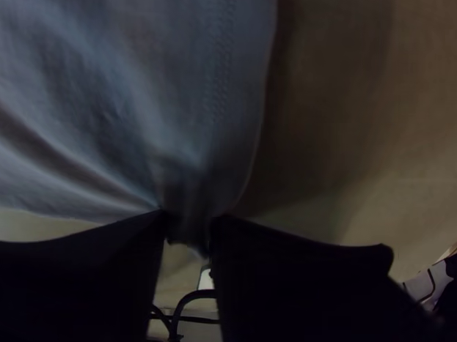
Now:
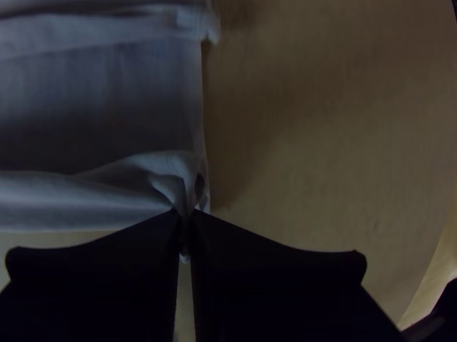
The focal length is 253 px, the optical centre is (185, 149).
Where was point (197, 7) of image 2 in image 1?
out of view
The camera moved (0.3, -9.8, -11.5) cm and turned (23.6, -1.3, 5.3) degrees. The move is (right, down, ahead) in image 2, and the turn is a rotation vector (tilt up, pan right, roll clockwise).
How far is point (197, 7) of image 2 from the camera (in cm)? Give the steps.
Match in image 1: out of view, so can't triangulate
Estimated depth ~ 13.7 cm
